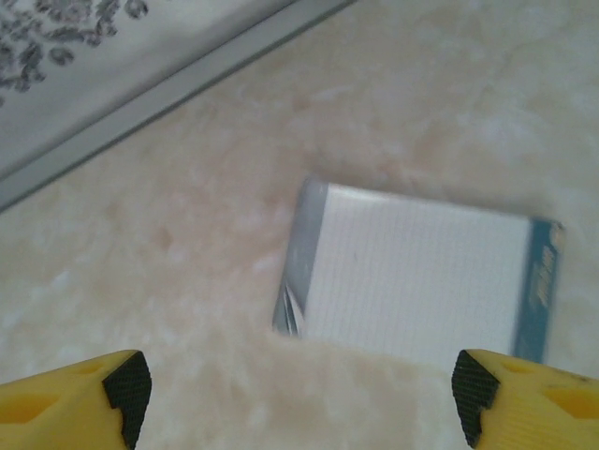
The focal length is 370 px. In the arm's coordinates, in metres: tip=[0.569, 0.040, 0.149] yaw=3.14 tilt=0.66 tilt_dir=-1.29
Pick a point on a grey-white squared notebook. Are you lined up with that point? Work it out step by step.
Grey-white squared notebook: at (412, 281)
Spot straight below the gripper: (346, 325)
Error right in the image ≈ 0.039 m
Error up in the image ≈ 0.025 m
Image right, in the arm's axes = (cos(yaw), sin(yaw)) = (cos(3.14), sin(3.14)) = (-1.000, 0.002)
Image up, in the arm's axes = (-sin(yaw), cos(yaw)) = (-0.002, -1.000)
Move = error right × image right + error up × image up = 0.039 × (-1.000, 0.002) + 0.025 × (-0.002, -1.000) = (-0.039, -0.025) m
New position = tip + move = (0.569, 0.040) + (-0.039, -0.025) = (0.530, 0.015) m
Length of the move = √((-0.039)² + (-0.025)²) = 0.046 m
Lined up (within 0.02 m)? 0.046 ≥ 0.02, so no
